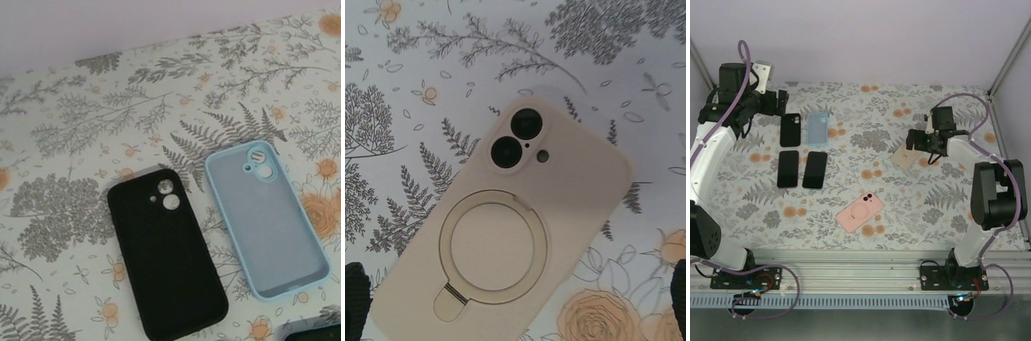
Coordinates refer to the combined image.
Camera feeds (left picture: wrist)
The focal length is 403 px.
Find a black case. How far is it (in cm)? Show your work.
Pixel: (168, 259)
Edge pixels: (126, 268), (205, 242)
Apparent size = √((205 − 126)² + (268 − 242)²) = 83 px
Physical size ≈ 7.7 cm
Depth = focal length × physical size ÷ apparent size = 403 × 7.7 ÷ 83 = 37.4 cm
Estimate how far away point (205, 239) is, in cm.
37.9
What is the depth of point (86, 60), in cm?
50.4
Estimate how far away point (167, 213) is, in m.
0.40
